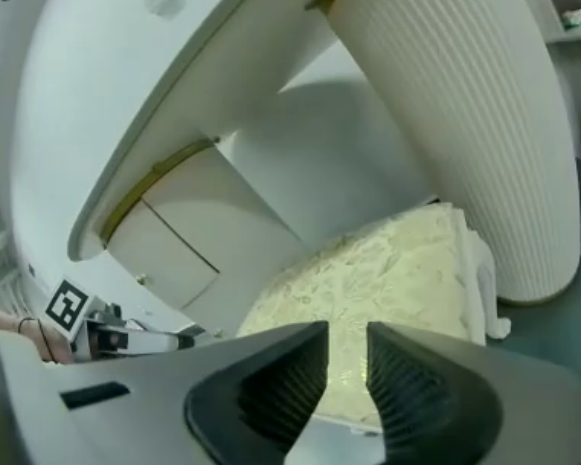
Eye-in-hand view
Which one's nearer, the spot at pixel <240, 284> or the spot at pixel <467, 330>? The spot at pixel <467, 330>
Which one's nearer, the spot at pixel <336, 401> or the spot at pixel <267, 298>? The spot at pixel <336, 401>
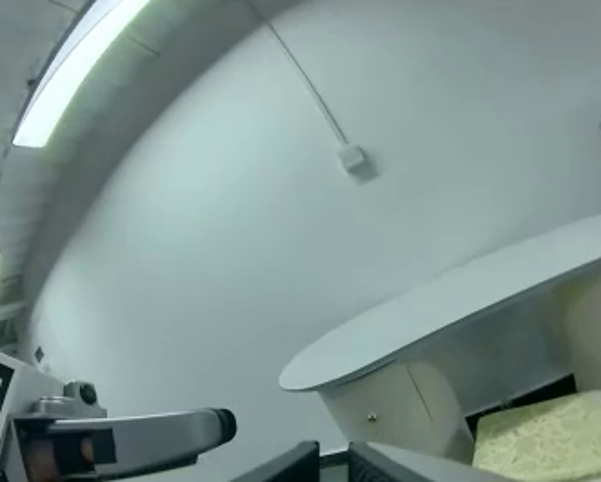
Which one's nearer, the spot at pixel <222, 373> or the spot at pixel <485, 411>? The spot at pixel <485, 411>
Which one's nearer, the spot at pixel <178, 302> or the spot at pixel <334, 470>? The spot at pixel <334, 470>
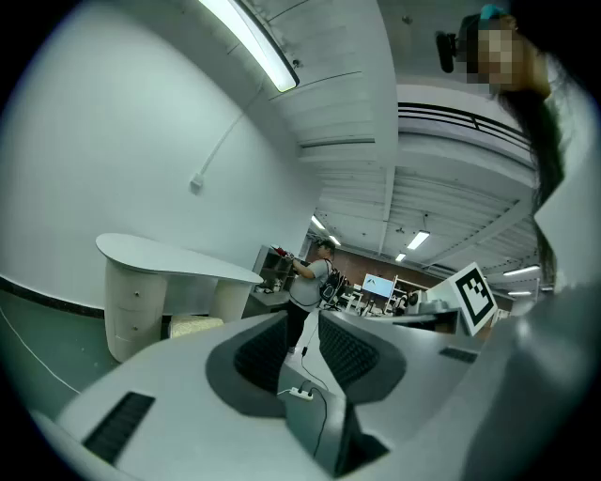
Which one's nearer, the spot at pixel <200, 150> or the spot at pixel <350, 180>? The spot at pixel <200, 150>
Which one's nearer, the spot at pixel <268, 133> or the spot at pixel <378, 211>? The spot at pixel <268, 133>
